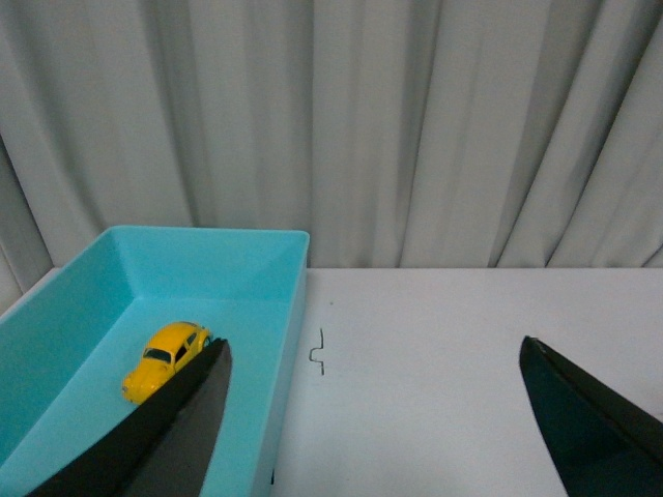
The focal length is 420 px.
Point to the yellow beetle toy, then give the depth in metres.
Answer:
(166, 358), 0.395 metres

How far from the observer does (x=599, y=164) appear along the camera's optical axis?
508mm

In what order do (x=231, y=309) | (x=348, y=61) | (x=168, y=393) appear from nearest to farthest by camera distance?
(x=168, y=393) < (x=348, y=61) < (x=231, y=309)

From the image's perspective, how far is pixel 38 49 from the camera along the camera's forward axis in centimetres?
44.1

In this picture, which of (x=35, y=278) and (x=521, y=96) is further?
(x=35, y=278)

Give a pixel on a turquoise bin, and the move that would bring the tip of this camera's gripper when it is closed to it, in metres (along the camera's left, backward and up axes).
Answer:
(269,312), offset (0.084, -0.409, -0.050)

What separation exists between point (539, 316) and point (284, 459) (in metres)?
0.358

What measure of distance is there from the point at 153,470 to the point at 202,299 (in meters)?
0.486

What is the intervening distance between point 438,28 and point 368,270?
1.038ft

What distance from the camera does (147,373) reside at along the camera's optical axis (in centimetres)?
38.5

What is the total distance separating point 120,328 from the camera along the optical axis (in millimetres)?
486

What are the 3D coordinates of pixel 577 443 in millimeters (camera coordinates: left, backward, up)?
(-48, -80, -37)

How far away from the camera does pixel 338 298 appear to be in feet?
1.774

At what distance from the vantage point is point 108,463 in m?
0.062

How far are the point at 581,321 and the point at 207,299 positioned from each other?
18.60 inches

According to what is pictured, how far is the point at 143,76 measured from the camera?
439mm

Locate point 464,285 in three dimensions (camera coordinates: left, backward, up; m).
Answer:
(-0.185, -0.572, -0.043)

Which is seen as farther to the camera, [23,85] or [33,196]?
[33,196]

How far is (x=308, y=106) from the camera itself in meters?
0.476
